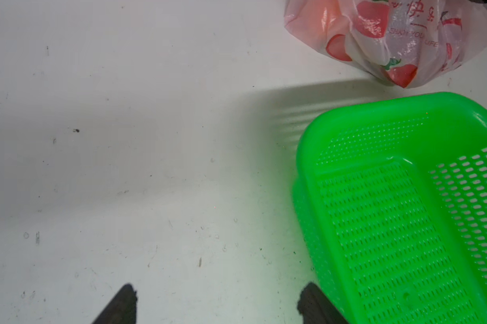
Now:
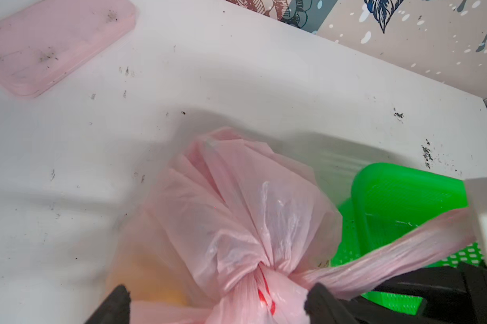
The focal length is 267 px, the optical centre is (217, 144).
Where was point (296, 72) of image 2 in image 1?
[217, 24]
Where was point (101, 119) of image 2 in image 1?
out of view
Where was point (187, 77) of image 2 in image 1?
[73, 82]
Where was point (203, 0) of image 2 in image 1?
out of view
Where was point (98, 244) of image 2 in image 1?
out of view
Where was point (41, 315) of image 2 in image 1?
out of view
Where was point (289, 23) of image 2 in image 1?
out of view
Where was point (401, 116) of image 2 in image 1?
hidden
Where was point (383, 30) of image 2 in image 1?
out of view
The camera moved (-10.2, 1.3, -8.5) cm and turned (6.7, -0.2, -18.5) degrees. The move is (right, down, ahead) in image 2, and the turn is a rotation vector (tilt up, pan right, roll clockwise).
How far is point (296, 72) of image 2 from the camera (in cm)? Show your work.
Same point in image 1: (217, 24)
Lens distortion: small, but non-square pixels can throw off triangulation
Estimated depth ≈ 50.9 cm
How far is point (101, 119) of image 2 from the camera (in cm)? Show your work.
Same point in image 1: out of view, so can't triangulate
Estimated depth ≈ 34.7 cm
